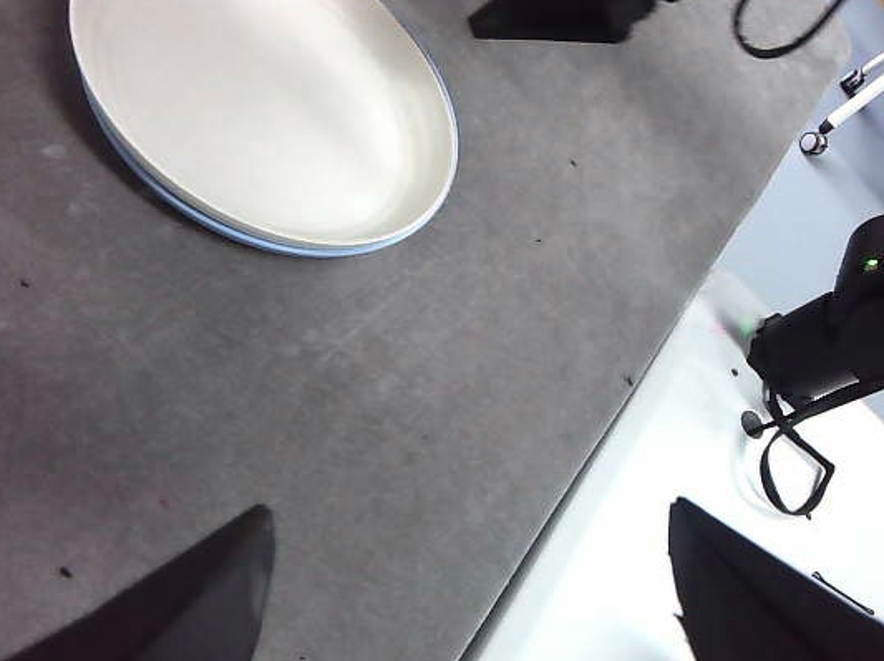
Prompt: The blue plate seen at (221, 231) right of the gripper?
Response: Nope.

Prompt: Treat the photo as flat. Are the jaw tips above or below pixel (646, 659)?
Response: Above.

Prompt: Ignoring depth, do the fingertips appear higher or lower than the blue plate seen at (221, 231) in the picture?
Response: Lower.

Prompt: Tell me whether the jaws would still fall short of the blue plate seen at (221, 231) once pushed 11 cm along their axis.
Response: Yep.

